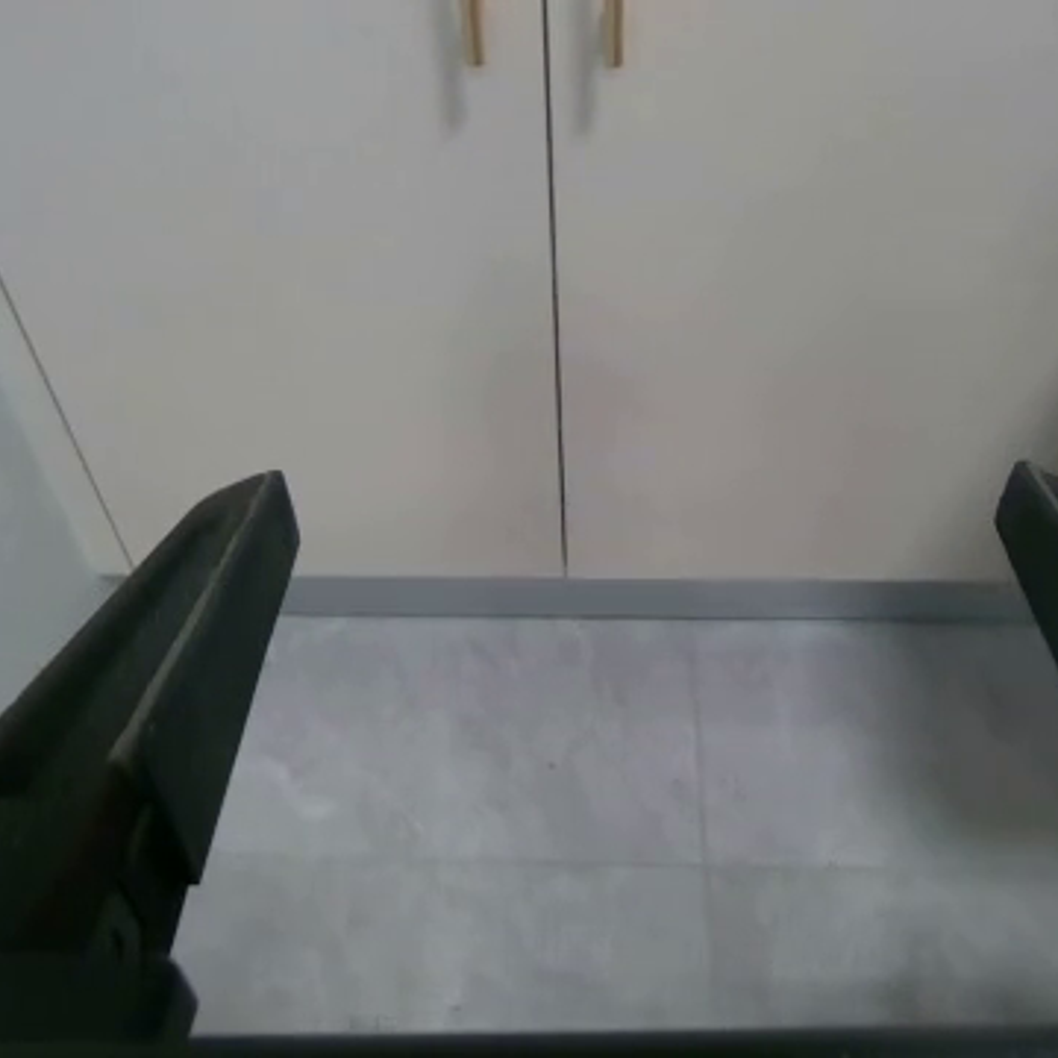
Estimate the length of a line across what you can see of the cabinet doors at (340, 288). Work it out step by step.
Actual span ≈ 40.7 cm
Edge pixels: (1, 288), (551, 288)
Span in pixels = 551 - 1 = 550 px
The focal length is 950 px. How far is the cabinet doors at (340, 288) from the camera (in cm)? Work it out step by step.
Distance = focal length * actual span / span in pixels = 950 * 40.7 / 550 = 70.3 cm
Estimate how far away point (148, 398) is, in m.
0.768
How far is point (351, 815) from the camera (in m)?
0.860
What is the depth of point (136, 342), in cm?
73.1
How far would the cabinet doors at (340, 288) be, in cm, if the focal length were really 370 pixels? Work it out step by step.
Distance = focal length * actual span / span in pixels = 370 * 40.7 / 550 = 27.4 cm
